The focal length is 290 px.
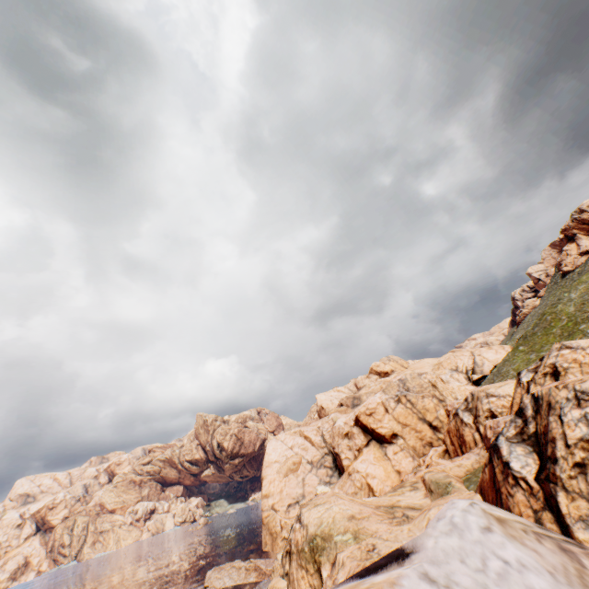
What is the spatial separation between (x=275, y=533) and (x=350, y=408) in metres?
31.4

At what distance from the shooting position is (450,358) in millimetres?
75188

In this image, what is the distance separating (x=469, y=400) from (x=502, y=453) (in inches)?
1226

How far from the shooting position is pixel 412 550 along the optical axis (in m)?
4.84

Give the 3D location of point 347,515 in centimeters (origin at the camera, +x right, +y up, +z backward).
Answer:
(460, -1925, -2561)

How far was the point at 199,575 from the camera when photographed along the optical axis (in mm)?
52656

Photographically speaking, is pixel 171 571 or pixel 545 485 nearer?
pixel 545 485

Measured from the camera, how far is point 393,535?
60.6 feet

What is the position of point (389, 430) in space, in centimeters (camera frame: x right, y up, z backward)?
(1909, -2721, -5903)

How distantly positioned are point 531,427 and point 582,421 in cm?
421

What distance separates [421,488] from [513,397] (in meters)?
13.7

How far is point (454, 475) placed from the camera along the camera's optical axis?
107 ft

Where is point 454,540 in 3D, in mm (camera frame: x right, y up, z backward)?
(2618, -4036, -4828)

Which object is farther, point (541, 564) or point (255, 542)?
point (255, 542)

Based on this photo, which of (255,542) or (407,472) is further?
(255,542)

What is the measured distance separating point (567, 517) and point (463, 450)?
34.1 m

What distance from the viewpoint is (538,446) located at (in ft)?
50.0

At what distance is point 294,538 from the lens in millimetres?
26922

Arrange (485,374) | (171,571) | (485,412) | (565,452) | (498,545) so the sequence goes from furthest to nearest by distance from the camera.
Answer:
(485,374)
(171,571)
(485,412)
(565,452)
(498,545)

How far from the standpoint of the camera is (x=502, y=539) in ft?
15.9

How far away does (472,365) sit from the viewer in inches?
2881

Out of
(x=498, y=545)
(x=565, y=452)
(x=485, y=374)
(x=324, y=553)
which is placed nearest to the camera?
(x=498, y=545)

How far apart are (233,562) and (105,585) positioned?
4408 centimetres
